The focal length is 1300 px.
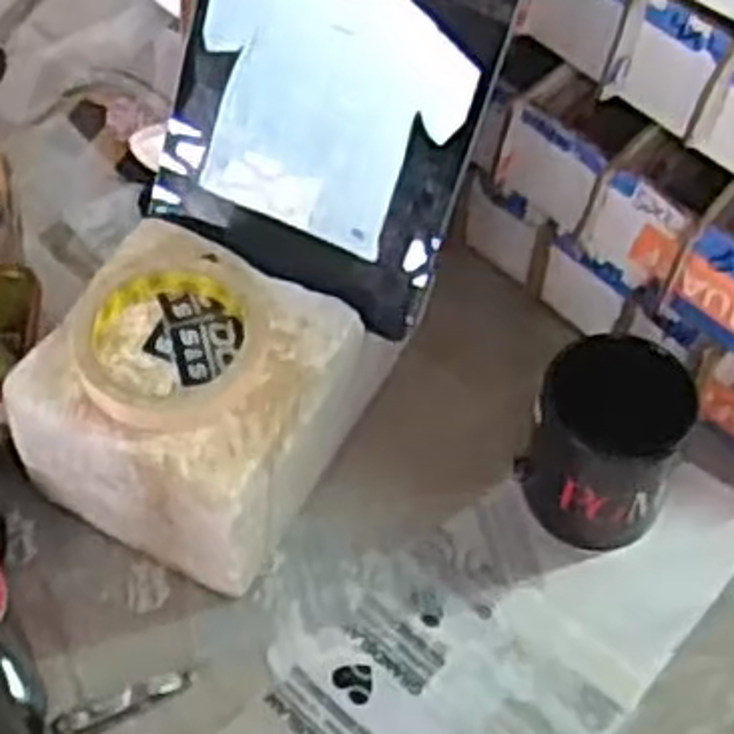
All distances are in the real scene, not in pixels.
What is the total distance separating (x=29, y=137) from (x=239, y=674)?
0.409 metres

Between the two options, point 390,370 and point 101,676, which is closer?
point 101,676

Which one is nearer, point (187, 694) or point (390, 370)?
point (187, 694)

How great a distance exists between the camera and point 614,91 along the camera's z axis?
0.704 metres

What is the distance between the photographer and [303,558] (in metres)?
0.725

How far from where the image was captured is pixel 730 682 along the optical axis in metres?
0.694

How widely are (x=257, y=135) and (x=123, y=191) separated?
20.8 centimetres

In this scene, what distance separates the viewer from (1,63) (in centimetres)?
96.6

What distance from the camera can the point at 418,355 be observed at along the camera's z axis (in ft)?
2.650

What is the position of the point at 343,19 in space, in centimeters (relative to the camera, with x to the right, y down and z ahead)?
(-1.1, -17.2, 63.9)

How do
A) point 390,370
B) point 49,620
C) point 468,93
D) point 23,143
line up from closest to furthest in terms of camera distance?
point 468,93 → point 49,620 → point 390,370 → point 23,143

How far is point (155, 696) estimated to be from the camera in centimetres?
67.9

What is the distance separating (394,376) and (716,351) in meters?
0.192

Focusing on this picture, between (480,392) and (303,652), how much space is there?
19.4 centimetres

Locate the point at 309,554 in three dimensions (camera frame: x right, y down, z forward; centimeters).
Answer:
(-3.2, 10.4, 72.6)

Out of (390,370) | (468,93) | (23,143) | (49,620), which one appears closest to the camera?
(468,93)

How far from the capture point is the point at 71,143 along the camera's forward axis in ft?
2.894

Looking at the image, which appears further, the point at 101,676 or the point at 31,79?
the point at 31,79

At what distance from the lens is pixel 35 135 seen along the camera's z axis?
0.883 meters

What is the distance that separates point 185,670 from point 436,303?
0.961ft

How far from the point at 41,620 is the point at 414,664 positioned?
20.0cm

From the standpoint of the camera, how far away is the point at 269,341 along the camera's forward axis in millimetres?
668

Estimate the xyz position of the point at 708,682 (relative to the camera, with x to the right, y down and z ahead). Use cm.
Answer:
(18.0, 16.6, 69.0)
